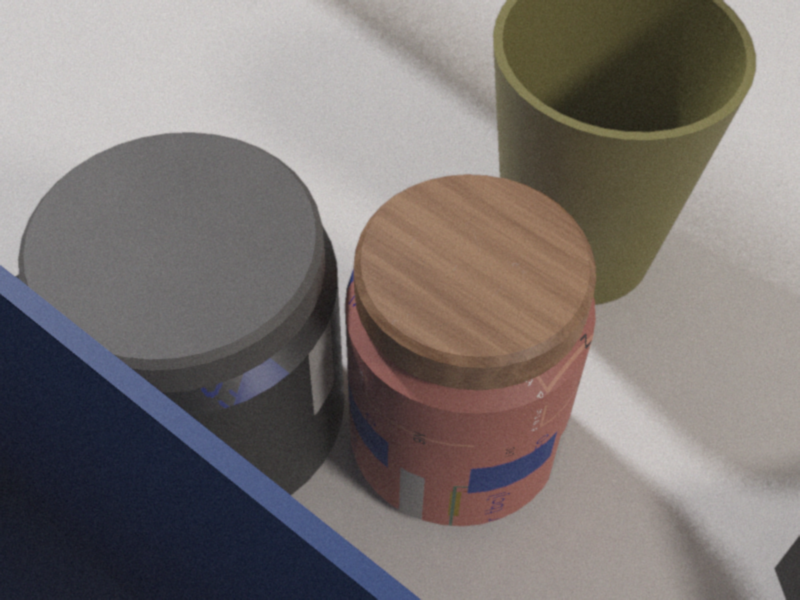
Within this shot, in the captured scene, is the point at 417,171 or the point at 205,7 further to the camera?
the point at 205,7

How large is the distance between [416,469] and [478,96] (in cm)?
20.0

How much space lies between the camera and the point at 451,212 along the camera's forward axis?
30.2 centimetres

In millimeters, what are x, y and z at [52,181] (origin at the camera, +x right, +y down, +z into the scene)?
(-137, -47, 435)

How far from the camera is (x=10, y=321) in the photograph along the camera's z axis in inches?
8.05

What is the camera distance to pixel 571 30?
0.377 metres

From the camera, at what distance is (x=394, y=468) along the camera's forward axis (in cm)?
32.9

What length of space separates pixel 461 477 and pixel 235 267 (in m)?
0.090

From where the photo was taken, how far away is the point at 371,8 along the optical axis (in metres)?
0.498

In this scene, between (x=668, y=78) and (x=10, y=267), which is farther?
(x=10, y=267)

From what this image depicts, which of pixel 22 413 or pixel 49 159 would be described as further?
pixel 49 159

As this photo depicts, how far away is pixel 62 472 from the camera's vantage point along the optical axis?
274mm

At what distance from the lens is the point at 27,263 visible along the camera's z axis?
0.964 ft

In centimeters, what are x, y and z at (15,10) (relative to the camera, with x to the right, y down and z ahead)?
(-17.2, -12.9, 49.3)

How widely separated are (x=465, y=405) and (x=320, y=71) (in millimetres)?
230

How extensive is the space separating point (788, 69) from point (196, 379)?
31.8 cm

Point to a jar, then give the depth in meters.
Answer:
(203, 288), 0.290 meters

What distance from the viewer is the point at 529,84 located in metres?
0.384
